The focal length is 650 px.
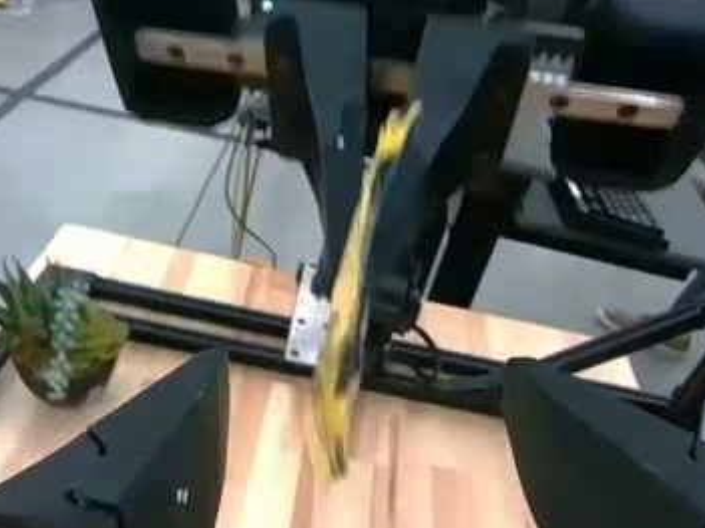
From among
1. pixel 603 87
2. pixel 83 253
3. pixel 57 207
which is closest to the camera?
pixel 603 87

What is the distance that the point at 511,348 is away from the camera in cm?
83.5

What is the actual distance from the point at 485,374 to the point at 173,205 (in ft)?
6.340

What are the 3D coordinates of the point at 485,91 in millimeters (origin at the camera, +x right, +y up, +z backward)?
(36, 47, -179)

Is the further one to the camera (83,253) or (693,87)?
(83,253)

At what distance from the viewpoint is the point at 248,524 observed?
0.566m

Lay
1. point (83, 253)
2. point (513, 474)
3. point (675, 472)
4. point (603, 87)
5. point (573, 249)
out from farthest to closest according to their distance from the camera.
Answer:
1. point (573, 249)
2. point (83, 253)
3. point (513, 474)
4. point (603, 87)
5. point (675, 472)

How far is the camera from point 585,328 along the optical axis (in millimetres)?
2308

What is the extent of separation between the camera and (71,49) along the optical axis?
11.301 ft

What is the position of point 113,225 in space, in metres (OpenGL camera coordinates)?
(-0.856, 0.136, -2.281)

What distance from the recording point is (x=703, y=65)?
18.1 cm

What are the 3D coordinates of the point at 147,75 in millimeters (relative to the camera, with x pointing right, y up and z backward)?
(-70, 64, -217)

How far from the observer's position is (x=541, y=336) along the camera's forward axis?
0.868 meters

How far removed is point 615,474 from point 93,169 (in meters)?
2.725

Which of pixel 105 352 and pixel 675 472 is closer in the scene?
pixel 675 472

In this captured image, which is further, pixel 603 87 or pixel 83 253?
pixel 83 253

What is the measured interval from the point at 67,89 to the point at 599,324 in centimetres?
258.7

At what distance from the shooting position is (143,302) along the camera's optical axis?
0.745m

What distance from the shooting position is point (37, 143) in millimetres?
2629

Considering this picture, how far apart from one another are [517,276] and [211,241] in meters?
1.143

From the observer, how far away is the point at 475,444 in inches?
27.41

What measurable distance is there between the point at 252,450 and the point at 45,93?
2.891 m
